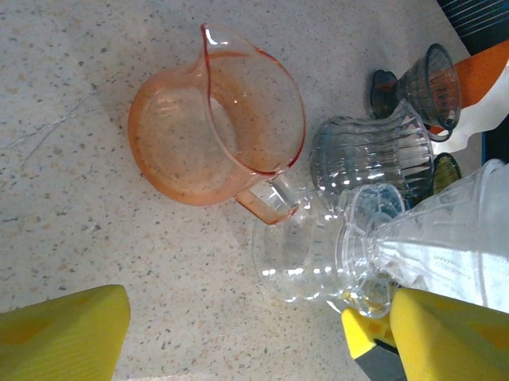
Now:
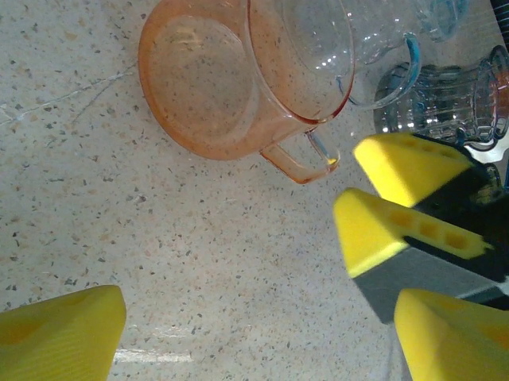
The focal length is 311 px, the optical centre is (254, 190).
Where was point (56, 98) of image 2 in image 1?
[4, 146]
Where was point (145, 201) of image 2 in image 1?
[101, 229]
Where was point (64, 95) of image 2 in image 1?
[10, 143]
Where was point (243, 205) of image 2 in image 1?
[200, 221]
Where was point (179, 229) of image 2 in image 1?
[137, 251]
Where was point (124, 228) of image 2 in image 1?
[82, 257]
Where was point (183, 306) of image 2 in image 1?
[149, 324]
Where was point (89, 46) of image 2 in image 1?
[31, 97]
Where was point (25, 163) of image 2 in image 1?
out of view
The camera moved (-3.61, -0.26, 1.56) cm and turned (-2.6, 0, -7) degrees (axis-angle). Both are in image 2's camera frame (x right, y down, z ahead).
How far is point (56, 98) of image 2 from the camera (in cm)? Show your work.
Same point in image 1: (4, 146)
Lens distortion: small
Corrected for the turn = (4, 146) rotated by (2.6, 0, 7) degrees = (10, 101)
Disparity in x = 10 − 56 = -46 px
Pixels from centre = 10 − 254 = -244 px
Depth = (focal length × move right − pixels from centre × move ahead) ÷ disparity = (311 × (-3.61) − (-244) × 1.56) ÷ (-46) = (-1122.71 − (-380.64)) ÷ (-46) = -742.07 ÷ (-46) = 16.1 cm
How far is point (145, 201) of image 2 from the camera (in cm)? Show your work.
Same point in image 1: (101, 229)
Lens distortion: small
Corrected for the turn = (101, 229) rotated by (2.6, 0, 7) degrees = (99, 196)
Disparity in x = 99 − 145 = -46 px
Pixels from centre = 99 − 254 = -155 px
Depth = (focal length × move right − pixels from centre × move ahead) ÷ disparity = (311 × (-3.61) − (-155) × 1.56) ÷ (-46) = (-1122.71 − (-241.8)) ÷ (-46) = -880.91 ÷ (-46) = 19.2 cm
